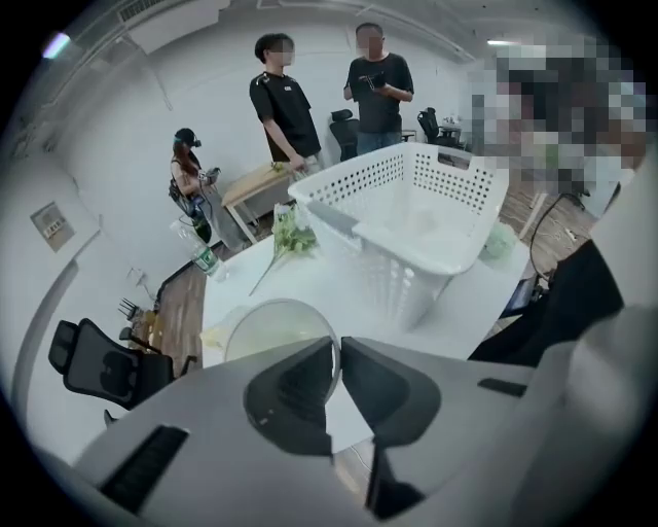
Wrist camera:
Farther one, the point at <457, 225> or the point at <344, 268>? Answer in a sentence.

It would be the point at <457, 225>.

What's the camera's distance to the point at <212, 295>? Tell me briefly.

About 42.0 centimeters from the camera.

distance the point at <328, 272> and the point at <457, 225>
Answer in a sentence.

It comes to 36.0 centimeters.

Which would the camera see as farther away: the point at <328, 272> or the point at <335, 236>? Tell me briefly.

The point at <328, 272>, I'd say.

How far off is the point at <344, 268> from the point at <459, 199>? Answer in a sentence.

That's roughly 32.6 centimeters.

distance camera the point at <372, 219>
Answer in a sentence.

Its depth is about 38.5 centimeters.

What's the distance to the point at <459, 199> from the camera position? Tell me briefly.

Roughly 29.9 centimeters from the viewpoint.

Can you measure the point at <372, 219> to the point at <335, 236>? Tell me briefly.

Close to 21.7 centimeters.

